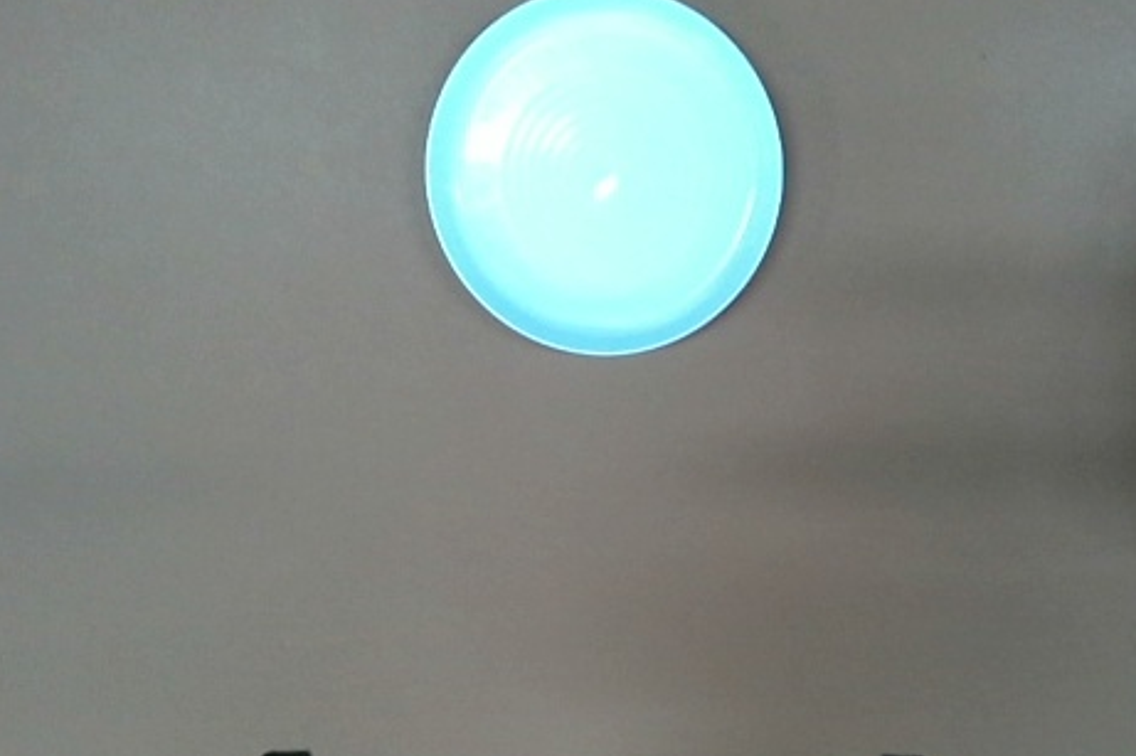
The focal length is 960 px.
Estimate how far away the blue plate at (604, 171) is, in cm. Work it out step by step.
Real span ~ 18.9 cm
Opposite edges: (425, 171), (784, 171)
Span in the image = 784 - 425 = 359 px
Depth = focal length * real span / span in the image = 960 * 18.9 / 359 = 50.5 cm
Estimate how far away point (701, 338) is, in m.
0.535
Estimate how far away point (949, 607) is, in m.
0.573
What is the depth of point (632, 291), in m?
0.524
